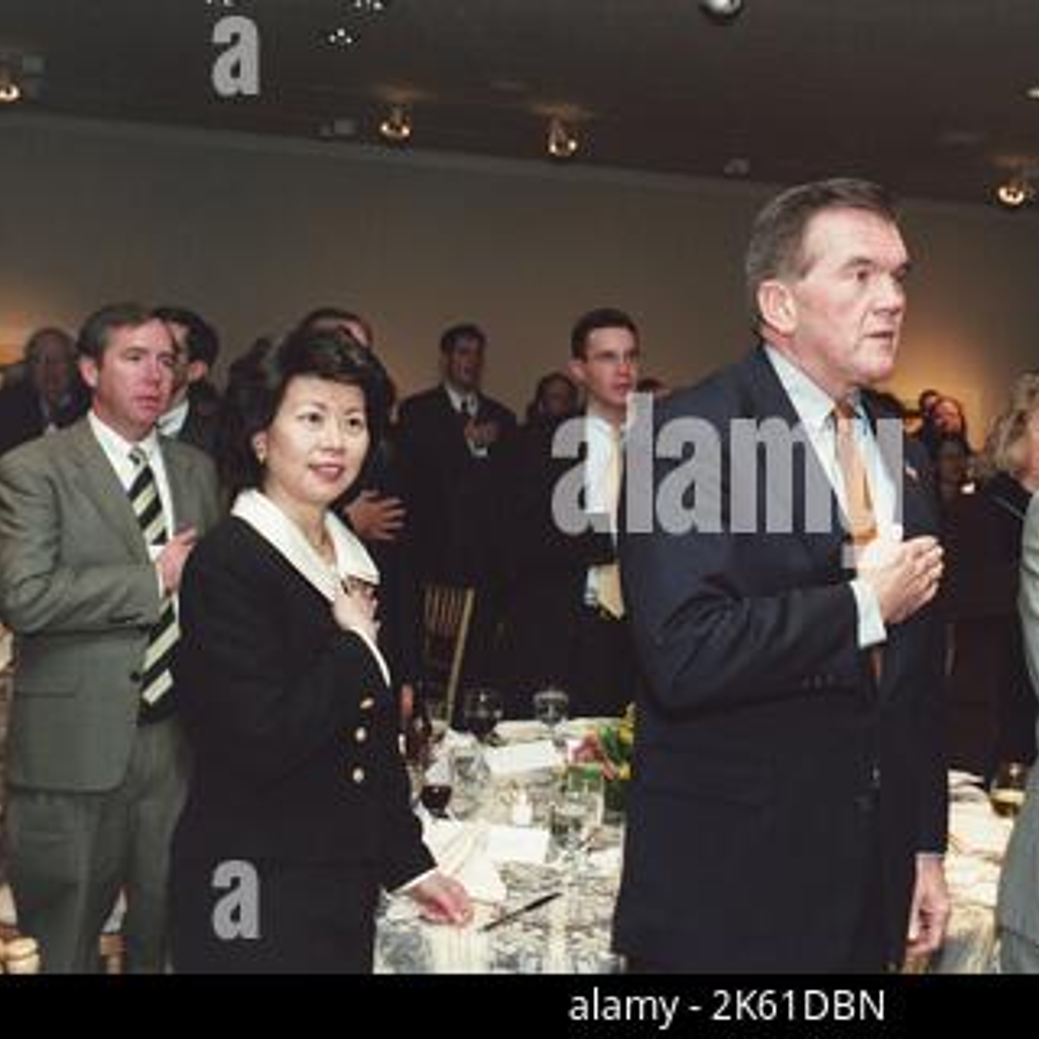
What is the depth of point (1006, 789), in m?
2.90
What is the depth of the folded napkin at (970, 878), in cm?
253.7
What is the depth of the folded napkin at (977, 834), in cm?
284.6
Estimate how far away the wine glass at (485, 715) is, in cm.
327.5
